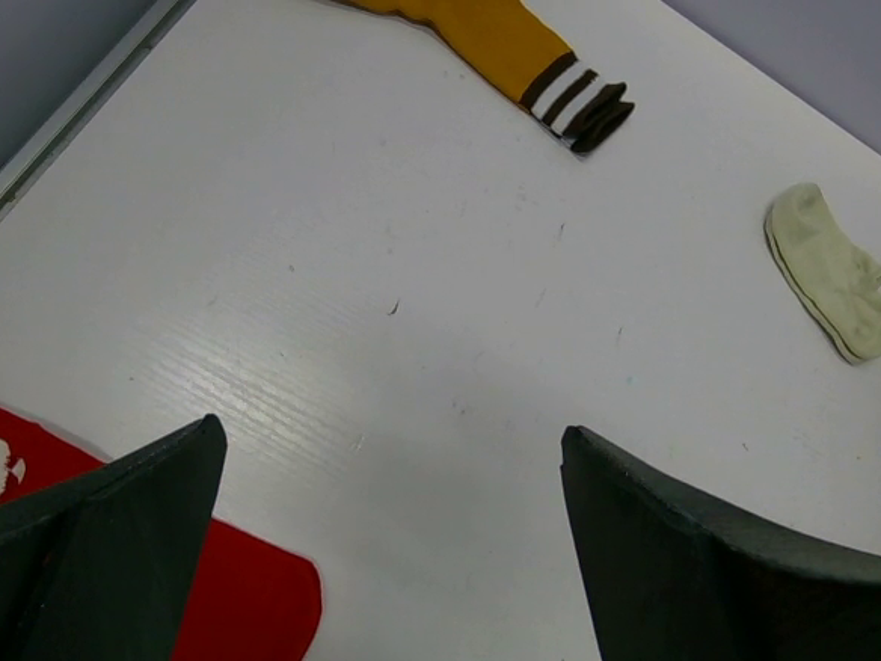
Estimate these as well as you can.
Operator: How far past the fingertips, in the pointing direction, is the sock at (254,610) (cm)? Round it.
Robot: 2
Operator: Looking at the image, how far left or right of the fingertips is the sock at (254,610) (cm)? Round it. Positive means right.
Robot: -8
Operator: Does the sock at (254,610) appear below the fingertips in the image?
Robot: yes
